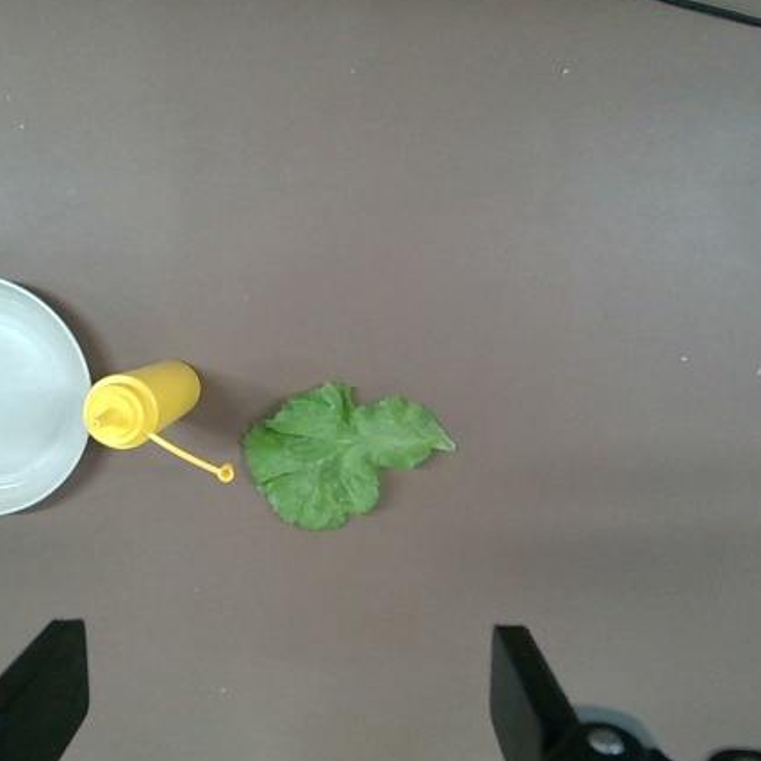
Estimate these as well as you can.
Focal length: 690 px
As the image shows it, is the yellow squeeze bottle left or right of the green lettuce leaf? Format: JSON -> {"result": "left"}
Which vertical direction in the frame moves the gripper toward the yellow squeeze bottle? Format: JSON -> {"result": "up"}
